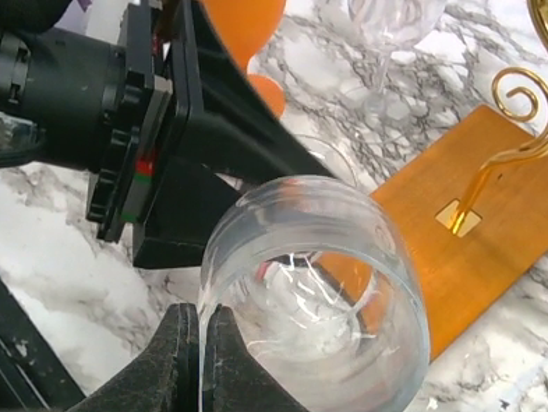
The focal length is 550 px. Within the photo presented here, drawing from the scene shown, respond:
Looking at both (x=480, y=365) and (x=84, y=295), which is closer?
(x=480, y=365)

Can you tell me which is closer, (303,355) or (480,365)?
(303,355)

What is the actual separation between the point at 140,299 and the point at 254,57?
274 millimetres

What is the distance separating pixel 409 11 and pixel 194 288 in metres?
0.250

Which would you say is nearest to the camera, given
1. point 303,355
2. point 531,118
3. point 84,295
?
point 303,355

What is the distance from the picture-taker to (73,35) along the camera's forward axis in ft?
0.696

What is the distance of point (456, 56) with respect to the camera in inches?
21.71

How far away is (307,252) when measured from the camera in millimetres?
135

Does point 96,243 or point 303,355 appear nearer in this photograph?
point 303,355

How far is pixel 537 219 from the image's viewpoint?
424 millimetres

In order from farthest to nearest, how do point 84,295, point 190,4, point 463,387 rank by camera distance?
1. point 84,295
2. point 463,387
3. point 190,4

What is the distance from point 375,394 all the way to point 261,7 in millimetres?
323

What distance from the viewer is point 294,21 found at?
586 millimetres

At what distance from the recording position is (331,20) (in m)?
0.586

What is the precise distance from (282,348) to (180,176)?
0.396 ft

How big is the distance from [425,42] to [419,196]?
20.1 cm

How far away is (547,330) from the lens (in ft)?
1.304

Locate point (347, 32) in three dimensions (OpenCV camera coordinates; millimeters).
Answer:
(73, -173, 574)

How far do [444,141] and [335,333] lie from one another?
35.1 centimetres

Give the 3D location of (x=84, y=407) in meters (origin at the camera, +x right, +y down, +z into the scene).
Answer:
(-0.029, 0.030, 0.078)

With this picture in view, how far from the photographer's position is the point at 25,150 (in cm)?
20.7

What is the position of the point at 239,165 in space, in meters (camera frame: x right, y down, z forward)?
(-0.014, -0.015, 0.209)

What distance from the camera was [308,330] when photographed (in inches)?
5.81
